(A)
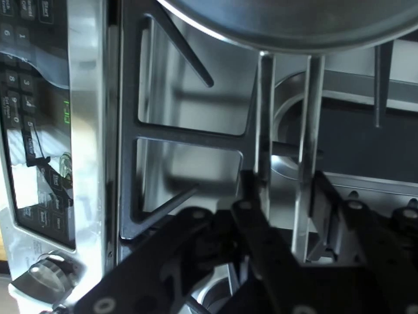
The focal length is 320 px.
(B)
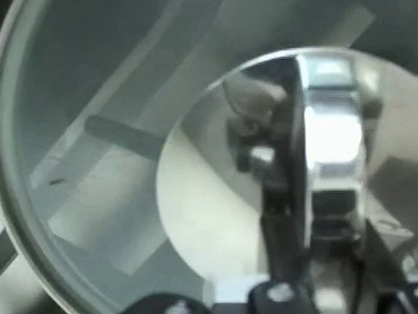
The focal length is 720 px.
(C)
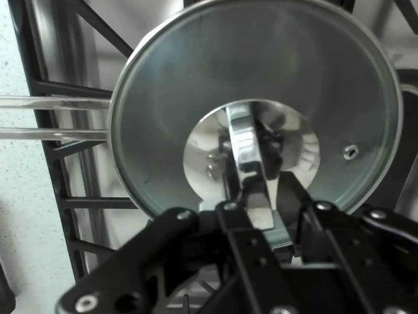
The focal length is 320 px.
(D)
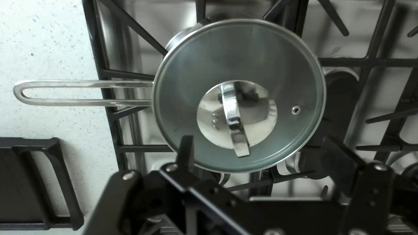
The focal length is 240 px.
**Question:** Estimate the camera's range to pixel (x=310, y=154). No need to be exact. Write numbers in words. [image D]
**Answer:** eighteen inches

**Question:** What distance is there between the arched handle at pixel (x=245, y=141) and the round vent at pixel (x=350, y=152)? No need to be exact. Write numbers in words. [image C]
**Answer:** three inches

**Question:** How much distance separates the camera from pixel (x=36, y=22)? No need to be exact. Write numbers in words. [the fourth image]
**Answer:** fourteen inches

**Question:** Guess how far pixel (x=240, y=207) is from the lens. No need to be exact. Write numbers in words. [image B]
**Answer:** seven inches

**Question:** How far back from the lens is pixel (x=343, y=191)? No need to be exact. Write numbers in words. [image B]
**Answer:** six inches

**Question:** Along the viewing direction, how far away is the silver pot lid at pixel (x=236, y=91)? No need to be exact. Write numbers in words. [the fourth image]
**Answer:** nine inches

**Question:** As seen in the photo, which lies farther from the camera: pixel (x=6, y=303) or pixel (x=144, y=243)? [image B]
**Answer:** pixel (x=6, y=303)

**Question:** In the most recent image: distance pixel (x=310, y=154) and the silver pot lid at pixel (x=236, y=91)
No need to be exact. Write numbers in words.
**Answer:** twelve inches

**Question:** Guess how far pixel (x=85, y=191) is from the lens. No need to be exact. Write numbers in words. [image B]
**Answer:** seven inches

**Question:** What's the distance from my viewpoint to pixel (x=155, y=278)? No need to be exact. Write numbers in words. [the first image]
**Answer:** three inches

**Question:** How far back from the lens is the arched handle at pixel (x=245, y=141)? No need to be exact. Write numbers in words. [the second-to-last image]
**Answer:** seven inches

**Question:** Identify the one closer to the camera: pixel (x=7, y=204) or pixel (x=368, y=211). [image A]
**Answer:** pixel (x=368, y=211)

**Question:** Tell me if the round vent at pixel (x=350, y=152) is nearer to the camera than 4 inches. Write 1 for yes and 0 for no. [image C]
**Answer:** 0

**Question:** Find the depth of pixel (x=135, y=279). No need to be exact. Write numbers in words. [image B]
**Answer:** eight inches

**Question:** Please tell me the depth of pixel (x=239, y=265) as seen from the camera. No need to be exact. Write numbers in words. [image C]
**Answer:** three inches

